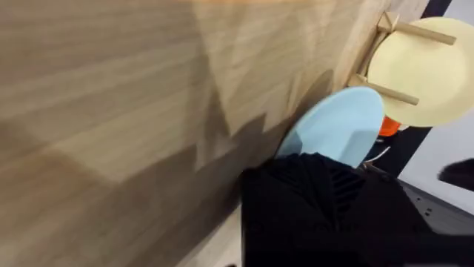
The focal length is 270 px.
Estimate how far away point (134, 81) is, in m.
0.061
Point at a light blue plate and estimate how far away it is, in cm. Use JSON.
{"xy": [333, 126], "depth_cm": 20.7}
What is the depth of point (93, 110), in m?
0.056
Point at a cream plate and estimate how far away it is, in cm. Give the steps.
Position in the image: (422, 70)
Endpoints: (421, 19), (421, 126)
Size in pixels = 126 - 19 = 107 px
Actual size: about 11.2 cm
Depth = focal length * actual size / size in pixels = 270 * 11.2 / 107 = 28.3 cm
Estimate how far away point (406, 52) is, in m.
0.290
